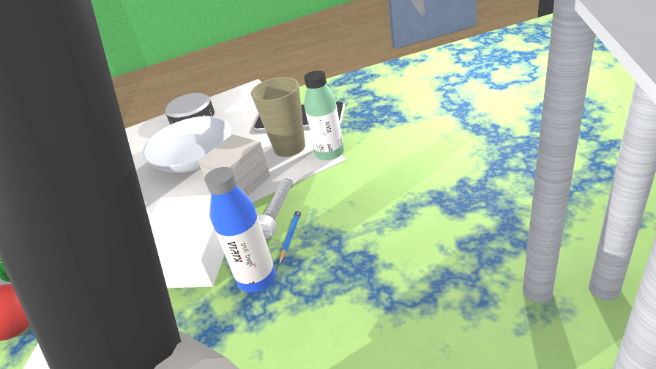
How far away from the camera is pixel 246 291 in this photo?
59.0 centimetres

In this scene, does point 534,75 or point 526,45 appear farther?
point 526,45

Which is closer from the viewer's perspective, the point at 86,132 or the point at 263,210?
the point at 86,132

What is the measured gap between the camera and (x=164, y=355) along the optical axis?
11.50 inches

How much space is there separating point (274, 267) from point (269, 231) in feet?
0.170

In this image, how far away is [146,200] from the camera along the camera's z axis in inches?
30.22

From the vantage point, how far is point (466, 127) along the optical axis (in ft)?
2.575

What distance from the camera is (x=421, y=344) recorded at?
19.62 inches

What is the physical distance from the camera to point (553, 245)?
46.4 centimetres

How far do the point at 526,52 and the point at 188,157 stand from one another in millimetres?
647

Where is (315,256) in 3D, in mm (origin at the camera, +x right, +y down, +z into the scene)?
(-16, 88, 617)

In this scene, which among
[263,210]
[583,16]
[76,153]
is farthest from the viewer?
[263,210]

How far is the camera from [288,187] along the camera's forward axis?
0.706m

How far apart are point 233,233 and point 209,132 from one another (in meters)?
0.385

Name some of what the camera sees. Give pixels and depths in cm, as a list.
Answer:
- bowl (185, 143): 87.0 cm
- block (239, 160): 70.2 cm
- box (187, 241): 60.3 cm
- bottle (322, 117): 72.6 cm

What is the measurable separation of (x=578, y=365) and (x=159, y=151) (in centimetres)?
67.5

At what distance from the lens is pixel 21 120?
201mm

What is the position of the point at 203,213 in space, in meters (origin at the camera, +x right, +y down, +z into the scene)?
(-0.158, 0.037, 0.641)
